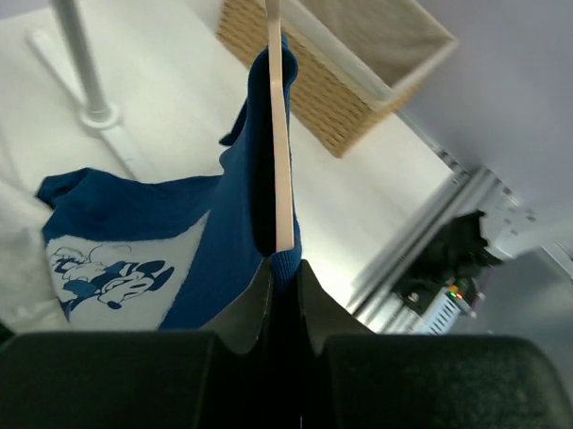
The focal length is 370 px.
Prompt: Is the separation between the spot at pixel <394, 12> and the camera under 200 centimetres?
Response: Yep

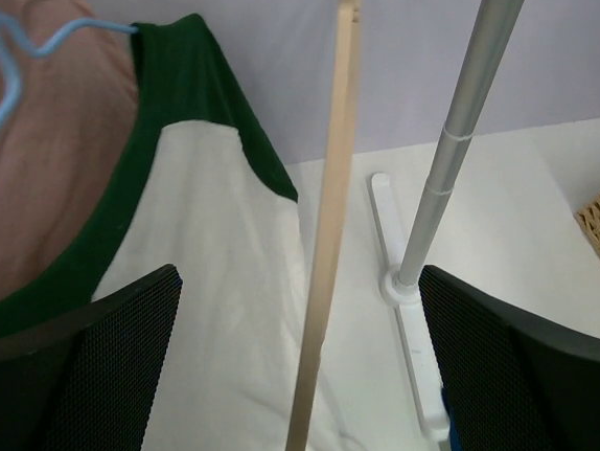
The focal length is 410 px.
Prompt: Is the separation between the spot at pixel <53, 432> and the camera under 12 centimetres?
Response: Yep

